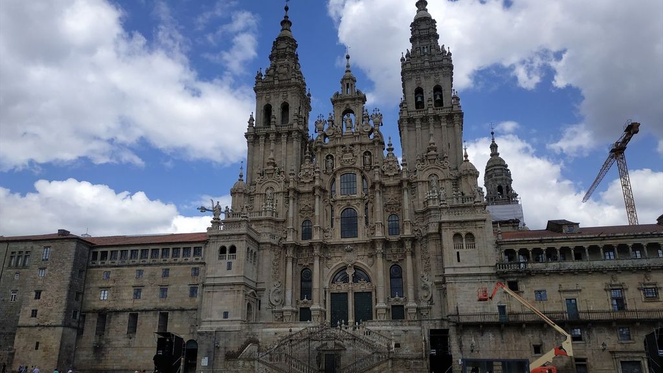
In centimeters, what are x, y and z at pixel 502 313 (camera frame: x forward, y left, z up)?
(4403, -1396, -1041)

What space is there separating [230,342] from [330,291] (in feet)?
38.5

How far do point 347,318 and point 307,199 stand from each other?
13283 mm

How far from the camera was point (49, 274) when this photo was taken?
53.5 meters

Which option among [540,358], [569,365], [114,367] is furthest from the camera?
[114,367]

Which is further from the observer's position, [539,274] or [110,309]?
[110,309]

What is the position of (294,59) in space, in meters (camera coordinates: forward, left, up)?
(67.06, 4.64, 15.78)

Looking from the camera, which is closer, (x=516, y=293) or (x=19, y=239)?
(x=516, y=293)

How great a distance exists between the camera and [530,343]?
138 ft

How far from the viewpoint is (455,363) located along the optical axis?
4203cm

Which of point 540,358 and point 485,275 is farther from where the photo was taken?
point 485,275

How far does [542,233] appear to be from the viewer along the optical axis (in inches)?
1919

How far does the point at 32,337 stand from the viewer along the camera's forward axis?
167 ft

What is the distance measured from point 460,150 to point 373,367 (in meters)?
26.3

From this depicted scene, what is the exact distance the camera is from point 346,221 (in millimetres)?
56406

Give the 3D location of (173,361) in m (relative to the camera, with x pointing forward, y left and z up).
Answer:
(32.16, 9.42, -10.43)

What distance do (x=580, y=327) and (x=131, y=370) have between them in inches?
1588

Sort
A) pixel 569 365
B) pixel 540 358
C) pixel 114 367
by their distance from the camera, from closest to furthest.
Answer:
pixel 540 358, pixel 569 365, pixel 114 367

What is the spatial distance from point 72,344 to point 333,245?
27252 mm

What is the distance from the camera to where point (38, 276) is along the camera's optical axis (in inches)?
2105

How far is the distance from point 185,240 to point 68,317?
13160 mm

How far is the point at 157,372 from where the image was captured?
32.2 metres

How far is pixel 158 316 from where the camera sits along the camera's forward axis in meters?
53.2
